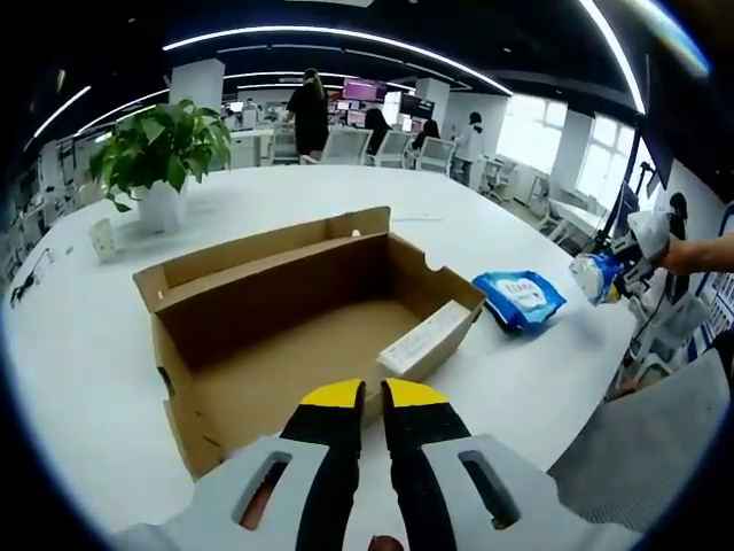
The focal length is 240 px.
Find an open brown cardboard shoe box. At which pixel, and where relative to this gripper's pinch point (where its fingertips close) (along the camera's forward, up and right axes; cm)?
[287,309], offset (13.5, 1.0, -9.7)

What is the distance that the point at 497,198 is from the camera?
3.987 m

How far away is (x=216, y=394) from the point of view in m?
0.180

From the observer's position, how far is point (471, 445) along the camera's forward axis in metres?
0.056

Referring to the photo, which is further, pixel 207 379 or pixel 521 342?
pixel 521 342

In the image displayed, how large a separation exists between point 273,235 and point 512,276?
1.346 feet

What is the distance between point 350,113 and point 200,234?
3.339m

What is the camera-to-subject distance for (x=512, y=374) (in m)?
0.254

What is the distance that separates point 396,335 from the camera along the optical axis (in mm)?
286

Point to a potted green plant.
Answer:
(161,155)

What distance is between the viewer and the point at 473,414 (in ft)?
0.686

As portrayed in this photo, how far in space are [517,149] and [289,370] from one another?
225.84 inches

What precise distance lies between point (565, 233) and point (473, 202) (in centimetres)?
172.0

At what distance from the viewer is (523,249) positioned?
575 mm

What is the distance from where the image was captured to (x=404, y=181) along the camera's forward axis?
914 mm

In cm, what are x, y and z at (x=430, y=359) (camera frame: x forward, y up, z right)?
(21.4, -8.1, 5.2)

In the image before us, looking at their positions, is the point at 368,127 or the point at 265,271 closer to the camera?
the point at 265,271

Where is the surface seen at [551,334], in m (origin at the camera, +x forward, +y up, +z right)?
(0.318, -0.102, 0.293)

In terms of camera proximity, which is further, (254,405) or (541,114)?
(541,114)

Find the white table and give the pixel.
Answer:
[93, 343]

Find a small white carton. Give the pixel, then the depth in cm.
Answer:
(423, 339), 21.0 cm

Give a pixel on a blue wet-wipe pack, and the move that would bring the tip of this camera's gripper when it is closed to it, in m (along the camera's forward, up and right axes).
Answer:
[518, 299], offset (0.200, 0.012, 0.222)
